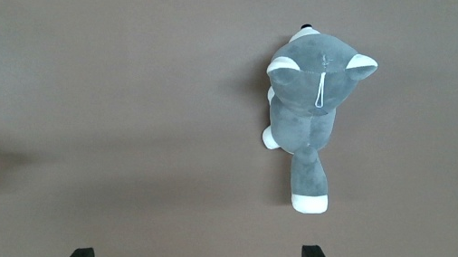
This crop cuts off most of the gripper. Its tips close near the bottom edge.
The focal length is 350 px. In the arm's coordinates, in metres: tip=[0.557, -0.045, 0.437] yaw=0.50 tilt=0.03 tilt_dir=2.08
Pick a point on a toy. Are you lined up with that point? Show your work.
Toy: at (315, 71)
Where the gripper would land: (213, 137)
Gap right in the image ≈ 0.133 m
Gap up in the image ≈ 0.101 m
Image right, in the arm's axes = (cos(yaw), sin(yaw)) = (cos(0.50), sin(0.50)) = (0.878, 0.479)
Image up, in the arm's axes = (-sin(yaw), cos(yaw)) = (-0.479, 0.878)
Move = gap right · image right + gap up · image up = 0.133 · (0.878, 0.479) + 0.101 · (-0.479, 0.878) = (0.068, 0.152) m
Target = tip + move = (0.557, -0.045) + (0.068, 0.152) = (0.625, 0.107) m
Distance to move = √(0.068² + 0.152²) = 0.167 m
Lined up (within 0.02 m)? 0.167 ≥ 0.02, so no
